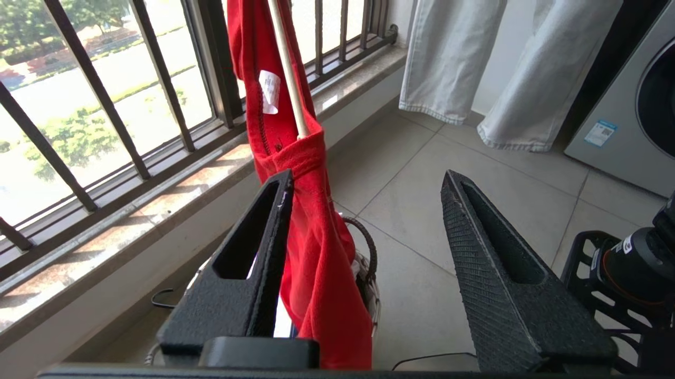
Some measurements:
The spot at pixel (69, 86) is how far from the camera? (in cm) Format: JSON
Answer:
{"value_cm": 53.6}
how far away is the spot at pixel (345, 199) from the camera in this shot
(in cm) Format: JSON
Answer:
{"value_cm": 100.5}
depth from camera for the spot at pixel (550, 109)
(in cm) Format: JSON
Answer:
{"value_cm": 64.1}
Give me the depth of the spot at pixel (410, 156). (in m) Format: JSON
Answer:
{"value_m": 1.146}
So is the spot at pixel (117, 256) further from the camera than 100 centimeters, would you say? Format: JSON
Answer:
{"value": false}
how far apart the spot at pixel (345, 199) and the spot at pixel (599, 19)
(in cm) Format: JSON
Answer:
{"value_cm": 66.8}
